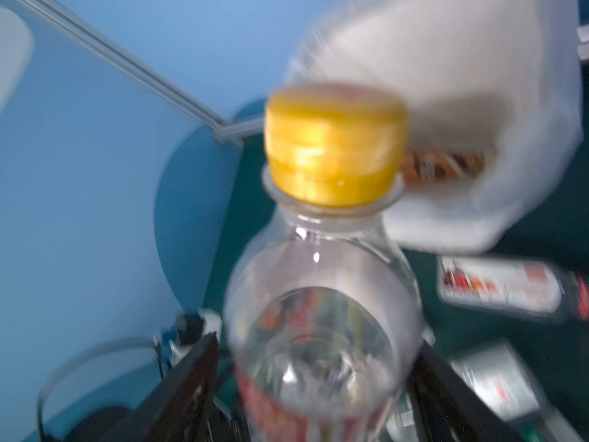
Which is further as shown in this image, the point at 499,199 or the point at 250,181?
the point at 250,181

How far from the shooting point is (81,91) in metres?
0.562

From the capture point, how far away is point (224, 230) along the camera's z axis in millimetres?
813

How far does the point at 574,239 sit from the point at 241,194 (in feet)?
2.415

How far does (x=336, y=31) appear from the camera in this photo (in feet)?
0.956

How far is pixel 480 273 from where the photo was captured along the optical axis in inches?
12.61

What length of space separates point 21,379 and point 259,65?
78.6cm

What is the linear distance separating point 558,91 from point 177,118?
787mm

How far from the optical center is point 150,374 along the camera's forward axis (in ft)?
2.403

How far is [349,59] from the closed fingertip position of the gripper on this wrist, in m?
0.332

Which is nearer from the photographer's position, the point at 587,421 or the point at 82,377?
the point at 587,421

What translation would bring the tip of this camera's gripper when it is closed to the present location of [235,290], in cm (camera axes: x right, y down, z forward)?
(-2.6, -1.9, 0.2)

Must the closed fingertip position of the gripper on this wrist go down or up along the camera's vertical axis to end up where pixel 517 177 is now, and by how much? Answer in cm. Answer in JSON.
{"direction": "up", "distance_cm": 6.9}

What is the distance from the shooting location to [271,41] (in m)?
0.462

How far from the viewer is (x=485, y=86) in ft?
0.971

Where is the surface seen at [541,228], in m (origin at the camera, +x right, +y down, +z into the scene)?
(0.357, 0.010, 0.342)

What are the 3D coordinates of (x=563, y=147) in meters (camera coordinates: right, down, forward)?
(0.160, -0.041, 0.137)

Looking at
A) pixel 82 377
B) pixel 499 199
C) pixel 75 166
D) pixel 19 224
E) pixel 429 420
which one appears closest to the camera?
pixel 429 420

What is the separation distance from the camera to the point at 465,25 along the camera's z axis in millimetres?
245

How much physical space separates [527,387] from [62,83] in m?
0.925

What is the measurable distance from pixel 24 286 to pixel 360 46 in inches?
29.66

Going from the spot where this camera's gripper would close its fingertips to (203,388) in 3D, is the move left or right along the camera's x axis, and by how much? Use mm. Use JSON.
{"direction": "left", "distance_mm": 36}

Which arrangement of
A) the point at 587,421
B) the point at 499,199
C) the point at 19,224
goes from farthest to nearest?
the point at 19,224
the point at 587,421
the point at 499,199

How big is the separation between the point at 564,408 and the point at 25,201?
3.062ft

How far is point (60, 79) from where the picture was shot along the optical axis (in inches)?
21.09

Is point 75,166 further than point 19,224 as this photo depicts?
Yes

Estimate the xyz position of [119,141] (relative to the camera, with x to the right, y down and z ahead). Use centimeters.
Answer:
(-43.1, -18.7, 62.3)
